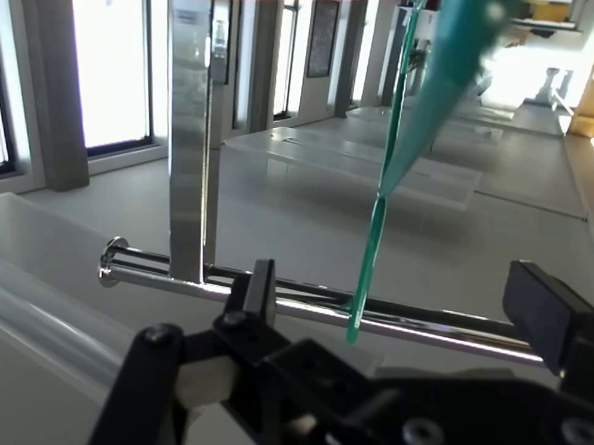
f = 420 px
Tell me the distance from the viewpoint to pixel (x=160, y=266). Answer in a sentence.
The distance from the camera to pixel (x=160, y=266) is 31 cm.
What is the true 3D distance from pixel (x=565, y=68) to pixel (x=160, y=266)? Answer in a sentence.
As the crow flies, pixel (x=565, y=68) to pixel (x=160, y=266) is 841 cm.
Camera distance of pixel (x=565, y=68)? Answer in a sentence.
The camera depth at pixel (x=565, y=68) is 691 cm.
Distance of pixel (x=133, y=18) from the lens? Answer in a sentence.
From the lens, pixel (x=133, y=18) is about 412 cm away.
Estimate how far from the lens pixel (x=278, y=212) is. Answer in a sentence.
The camera sees pixel (x=278, y=212) at a depth of 367 cm.
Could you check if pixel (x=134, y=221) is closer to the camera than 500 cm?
Yes
